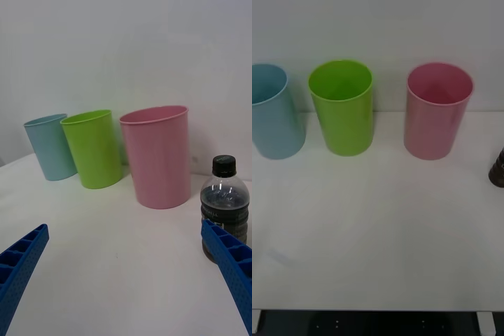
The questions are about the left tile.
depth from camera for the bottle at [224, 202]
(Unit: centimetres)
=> 29.0 cm
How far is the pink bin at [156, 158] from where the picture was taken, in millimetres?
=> 446 mm
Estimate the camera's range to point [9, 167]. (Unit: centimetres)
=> 101.8 cm
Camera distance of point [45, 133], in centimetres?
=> 69.7 cm
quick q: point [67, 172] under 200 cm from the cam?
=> yes
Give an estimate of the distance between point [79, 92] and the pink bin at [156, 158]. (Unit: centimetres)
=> 46.3 cm
